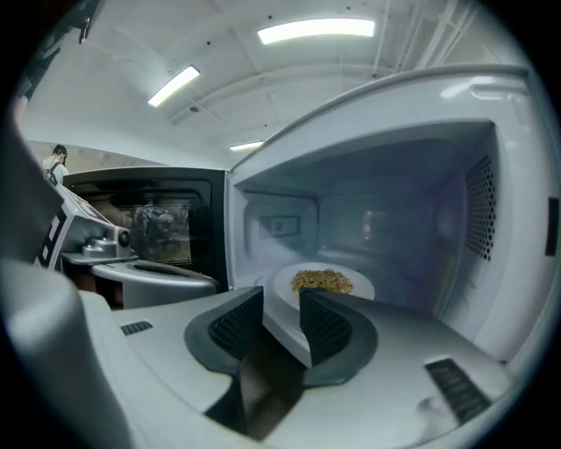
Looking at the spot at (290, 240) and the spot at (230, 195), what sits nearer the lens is the spot at (230, 195).
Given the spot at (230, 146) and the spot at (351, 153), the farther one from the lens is the spot at (230, 146).
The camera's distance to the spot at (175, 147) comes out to 3.076m.
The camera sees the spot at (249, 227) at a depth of 0.264m.
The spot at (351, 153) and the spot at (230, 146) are 5.023m apart.
